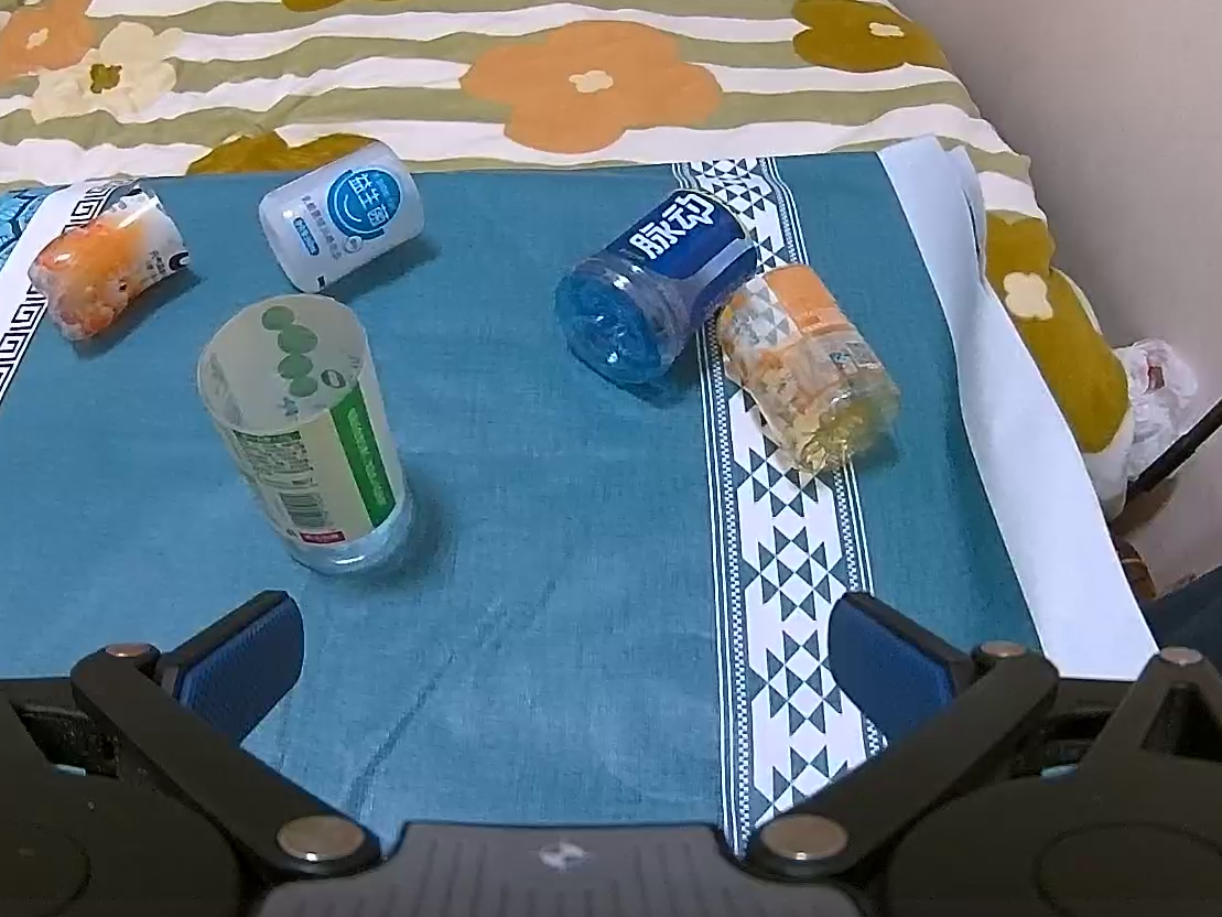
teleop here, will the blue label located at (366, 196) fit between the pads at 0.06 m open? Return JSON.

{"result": true}

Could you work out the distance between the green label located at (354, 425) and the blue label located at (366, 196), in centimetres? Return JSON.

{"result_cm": 17.1}

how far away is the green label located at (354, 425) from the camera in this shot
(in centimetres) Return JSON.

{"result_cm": 26.5}

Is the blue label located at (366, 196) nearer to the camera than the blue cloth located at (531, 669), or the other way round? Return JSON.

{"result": "blue cloth"}

